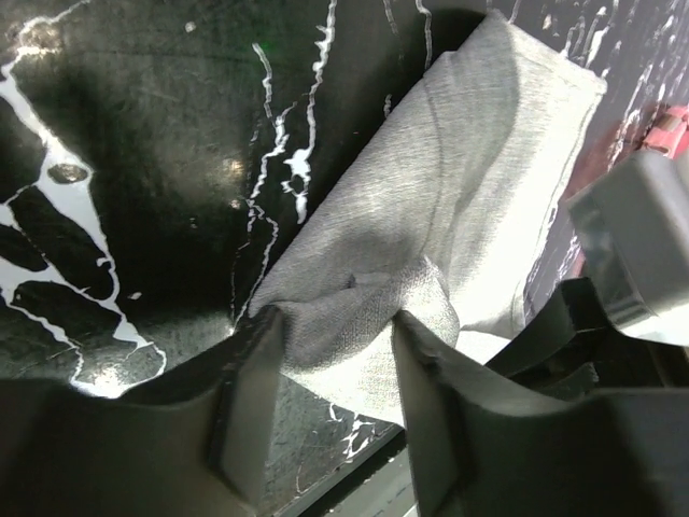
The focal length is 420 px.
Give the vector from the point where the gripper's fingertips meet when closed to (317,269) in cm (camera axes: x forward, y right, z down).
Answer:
(0.5, -0.9, -1.7)

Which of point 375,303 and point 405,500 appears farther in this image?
point 405,500

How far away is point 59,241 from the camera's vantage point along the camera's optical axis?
0.097 meters

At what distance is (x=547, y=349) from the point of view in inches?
6.27

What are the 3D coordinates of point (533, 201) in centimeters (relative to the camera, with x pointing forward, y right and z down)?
(27.4, 12.3, -4.0)

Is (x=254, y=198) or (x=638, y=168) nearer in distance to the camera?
(x=638, y=168)

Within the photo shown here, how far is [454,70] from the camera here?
0.161m

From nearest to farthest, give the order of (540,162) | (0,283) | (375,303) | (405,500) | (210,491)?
(210,491) < (0,283) < (375,303) < (540,162) < (405,500)

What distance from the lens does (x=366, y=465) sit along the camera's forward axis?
301 millimetres

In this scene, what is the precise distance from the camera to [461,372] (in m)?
0.090

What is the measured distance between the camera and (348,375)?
0.516ft

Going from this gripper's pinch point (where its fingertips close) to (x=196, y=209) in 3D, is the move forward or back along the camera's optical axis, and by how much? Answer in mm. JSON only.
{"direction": "back", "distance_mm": 31}

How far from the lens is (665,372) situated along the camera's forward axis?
0.427 ft

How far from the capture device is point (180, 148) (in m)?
0.108

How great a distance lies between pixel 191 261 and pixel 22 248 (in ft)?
0.136

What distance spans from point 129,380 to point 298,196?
7.9 centimetres

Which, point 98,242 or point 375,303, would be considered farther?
point 375,303

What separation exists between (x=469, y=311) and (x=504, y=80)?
14.8 cm

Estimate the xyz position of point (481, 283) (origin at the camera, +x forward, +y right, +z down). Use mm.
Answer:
(267, 86, 14)

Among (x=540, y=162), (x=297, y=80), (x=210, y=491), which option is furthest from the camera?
(x=540, y=162)

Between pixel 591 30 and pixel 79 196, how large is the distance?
0.291 m

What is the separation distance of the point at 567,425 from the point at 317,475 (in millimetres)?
233

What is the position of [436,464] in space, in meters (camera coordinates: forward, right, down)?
(0.091, 0.020, 0.044)

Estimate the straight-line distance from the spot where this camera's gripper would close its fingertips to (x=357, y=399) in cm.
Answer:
4.3

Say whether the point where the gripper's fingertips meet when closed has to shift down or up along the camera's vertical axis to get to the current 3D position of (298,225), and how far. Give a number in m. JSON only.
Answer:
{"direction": "up", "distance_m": 0.032}

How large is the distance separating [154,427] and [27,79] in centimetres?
7.6

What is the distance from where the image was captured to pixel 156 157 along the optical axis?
10.5cm
